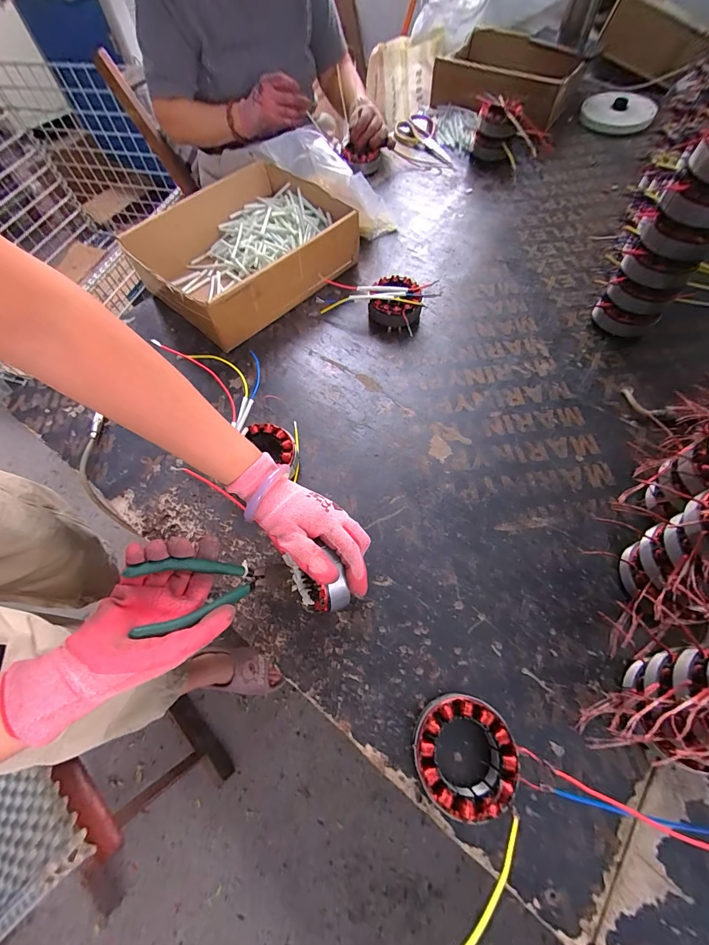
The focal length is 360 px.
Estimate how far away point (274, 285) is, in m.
0.580
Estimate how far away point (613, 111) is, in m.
0.890
